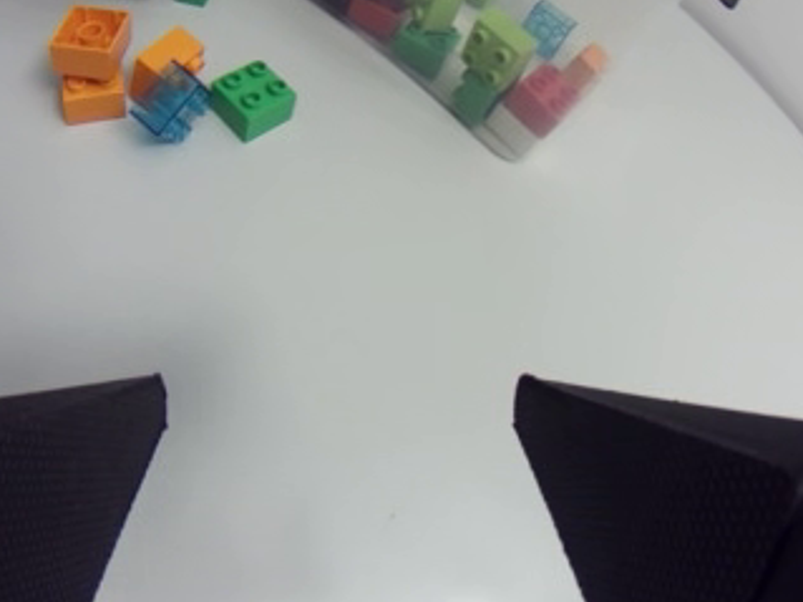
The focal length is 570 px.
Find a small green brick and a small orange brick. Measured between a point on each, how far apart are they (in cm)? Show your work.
Small green brick: pixel (255, 99), depth ≈ 27.4 cm
Small orange brick: pixel (94, 96), depth ≈ 25.3 cm
Offset in the image plane ≈ 7.8 cm
Depth offset = 27.4 − 25.3 = 2.1 cm
Total distance = √(offset in the image plane² + depth offset²) = √(7.8² + 2.1²) = 8.1 cm
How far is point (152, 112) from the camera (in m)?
0.25
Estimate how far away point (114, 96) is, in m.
0.26
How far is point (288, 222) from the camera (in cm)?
26.6
